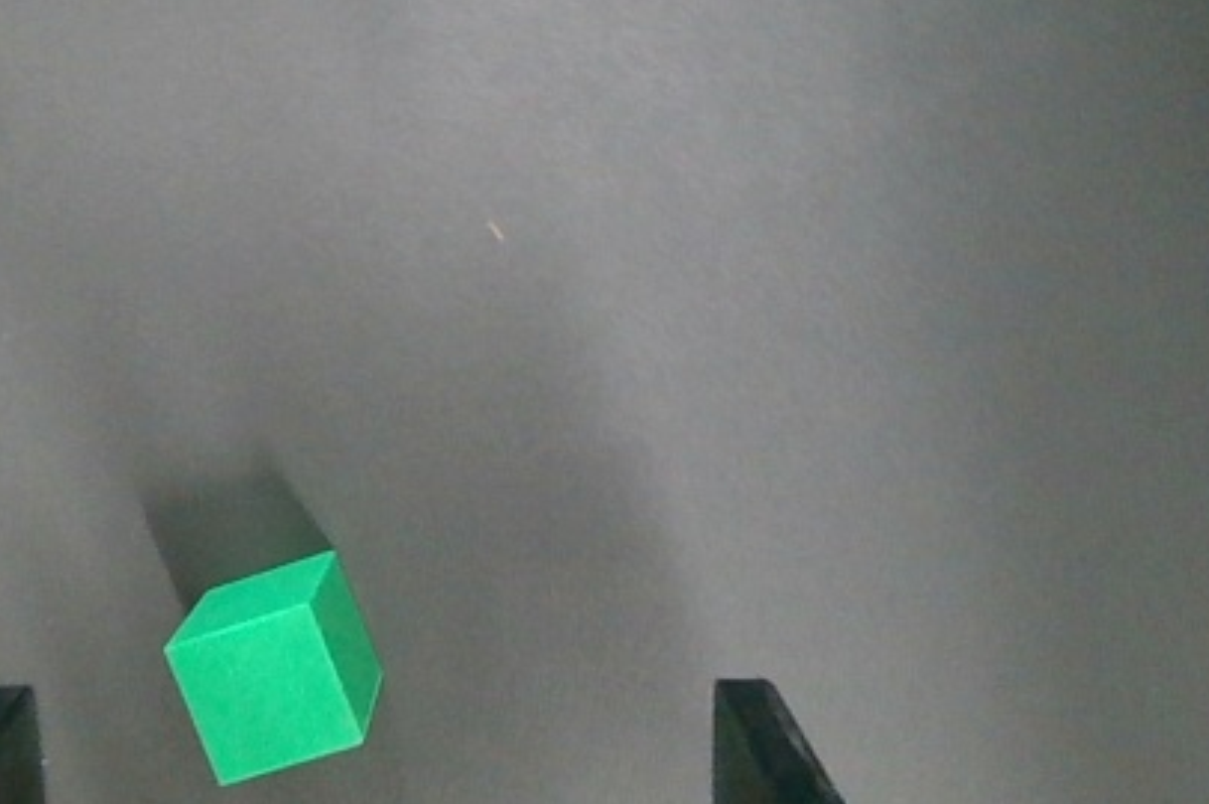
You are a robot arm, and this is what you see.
Q: Any idea how wide the green cube is?
A: 45 millimetres
